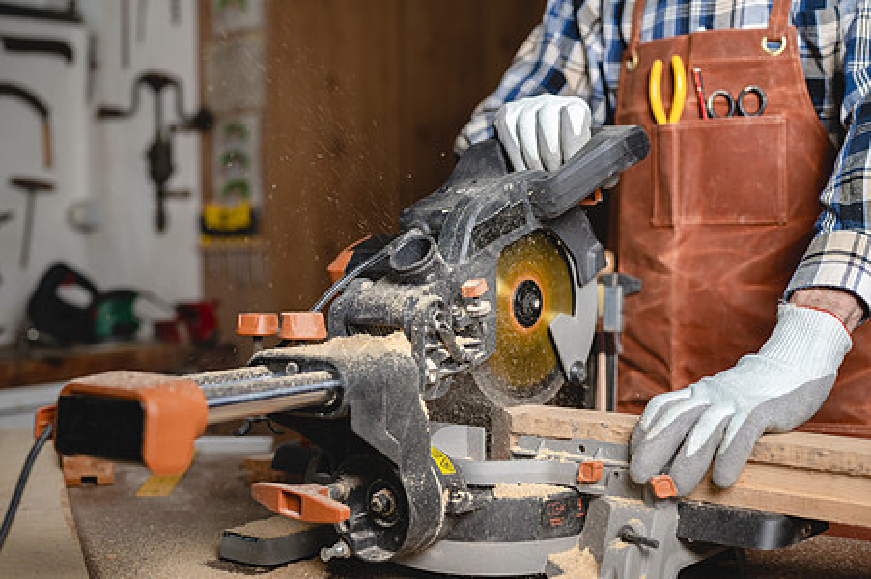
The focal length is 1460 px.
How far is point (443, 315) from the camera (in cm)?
132.1
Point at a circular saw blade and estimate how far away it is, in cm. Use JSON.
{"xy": [528, 323], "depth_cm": 143.9}
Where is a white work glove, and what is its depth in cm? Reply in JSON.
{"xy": [740, 404], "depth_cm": 131.0}
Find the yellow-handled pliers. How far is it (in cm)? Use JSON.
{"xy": [674, 91], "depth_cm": 170.9}
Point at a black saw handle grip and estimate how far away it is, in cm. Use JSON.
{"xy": [588, 168], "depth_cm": 144.9}
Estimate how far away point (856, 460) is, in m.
1.25
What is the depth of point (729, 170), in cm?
169.2
